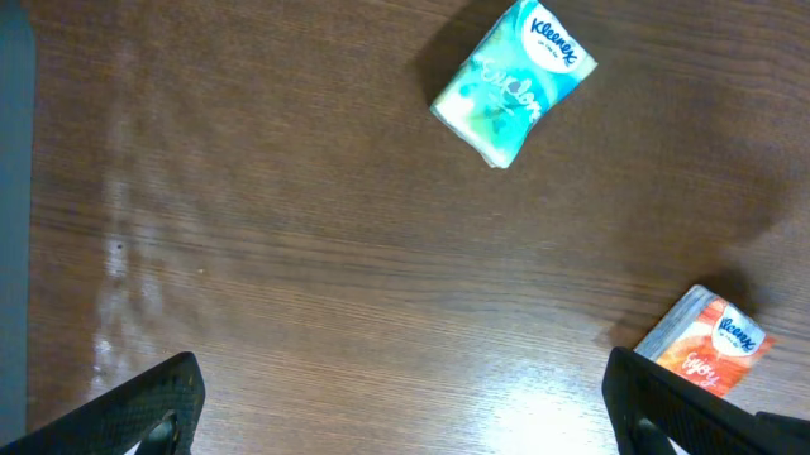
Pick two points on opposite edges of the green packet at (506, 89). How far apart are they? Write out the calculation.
Actual size ≈ 7.4 cm
Edge pixels: (463, 138), (561, 27)
Size in the image = √((561 − 463)² + (138 − 27)²) = 148 px
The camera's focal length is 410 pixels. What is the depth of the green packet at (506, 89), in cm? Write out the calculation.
Depth = focal length × actual size / size in the image = 410 × 7.4 / 148 = 20.5 cm
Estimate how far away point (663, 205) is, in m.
0.259
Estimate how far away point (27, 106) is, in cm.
23.2
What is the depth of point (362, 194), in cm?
25.2
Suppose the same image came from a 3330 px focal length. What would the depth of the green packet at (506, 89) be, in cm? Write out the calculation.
Depth = focal length × actual size / size in the image = 3330 × 7.4 / 148 = 166.5 cm
